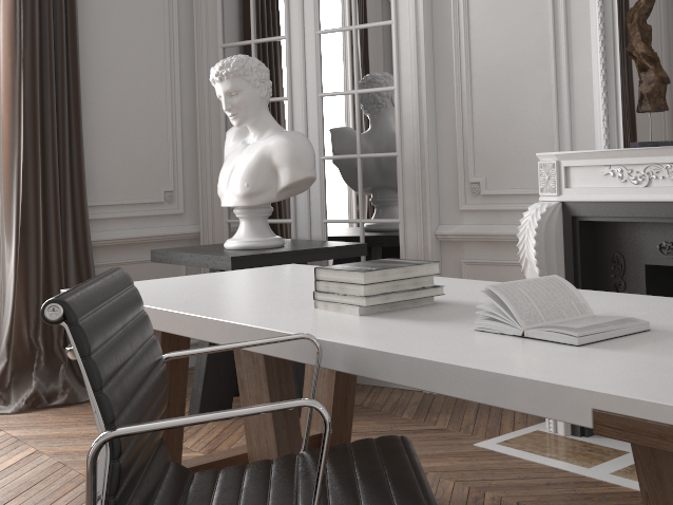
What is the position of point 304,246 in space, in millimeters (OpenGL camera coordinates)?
(-150, 30, -4431)

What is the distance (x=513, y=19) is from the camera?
4251 millimetres

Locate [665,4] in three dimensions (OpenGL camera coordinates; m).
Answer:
(1.35, 1.01, -3.67)

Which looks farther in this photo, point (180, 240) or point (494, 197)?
point (180, 240)

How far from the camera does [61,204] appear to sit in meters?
4.92

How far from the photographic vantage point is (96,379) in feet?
4.58

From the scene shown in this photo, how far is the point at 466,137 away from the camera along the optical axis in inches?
176

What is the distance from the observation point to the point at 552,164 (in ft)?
12.3

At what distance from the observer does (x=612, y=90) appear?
391 cm

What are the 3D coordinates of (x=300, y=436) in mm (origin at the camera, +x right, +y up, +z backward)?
(-107, -550, -2906)

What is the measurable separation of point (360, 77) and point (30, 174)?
5.73 ft

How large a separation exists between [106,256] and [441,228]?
1904 millimetres

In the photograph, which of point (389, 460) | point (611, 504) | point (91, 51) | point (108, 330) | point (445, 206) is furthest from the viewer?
point (91, 51)

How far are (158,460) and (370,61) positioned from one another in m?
3.22

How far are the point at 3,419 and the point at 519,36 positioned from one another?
9.82 feet

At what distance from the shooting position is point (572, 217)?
369 centimetres

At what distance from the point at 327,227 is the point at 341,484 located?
10.9ft

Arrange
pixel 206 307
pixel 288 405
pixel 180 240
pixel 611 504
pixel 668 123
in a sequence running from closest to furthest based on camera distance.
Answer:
pixel 288 405, pixel 206 307, pixel 611 504, pixel 668 123, pixel 180 240

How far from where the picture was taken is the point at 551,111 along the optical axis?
4.19m

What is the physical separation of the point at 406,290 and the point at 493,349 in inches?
22.6

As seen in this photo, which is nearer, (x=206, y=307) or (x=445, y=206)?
(x=206, y=307)

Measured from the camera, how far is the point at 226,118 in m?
5.32

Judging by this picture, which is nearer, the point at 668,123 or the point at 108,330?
the point at 108,330
